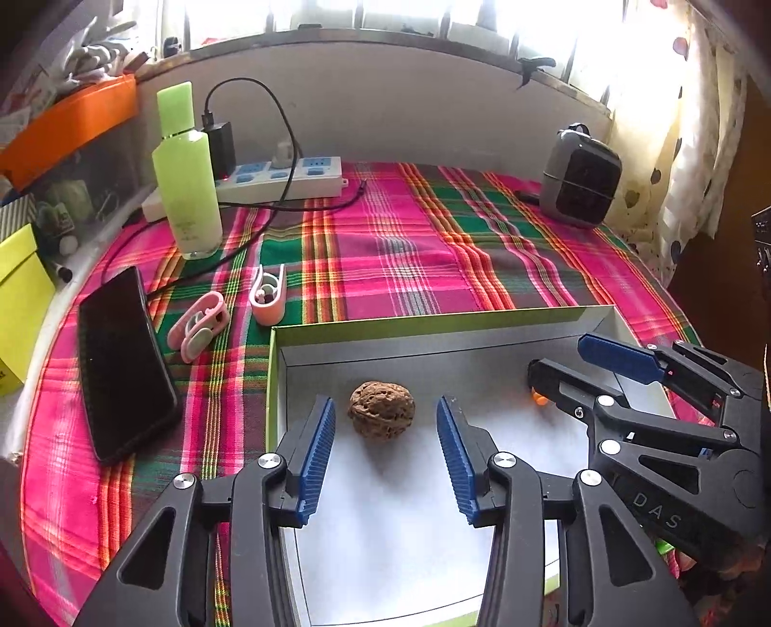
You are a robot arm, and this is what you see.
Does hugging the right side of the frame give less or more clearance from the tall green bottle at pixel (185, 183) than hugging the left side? more
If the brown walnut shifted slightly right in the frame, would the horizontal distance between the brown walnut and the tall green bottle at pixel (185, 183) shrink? no
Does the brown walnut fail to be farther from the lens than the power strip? yes
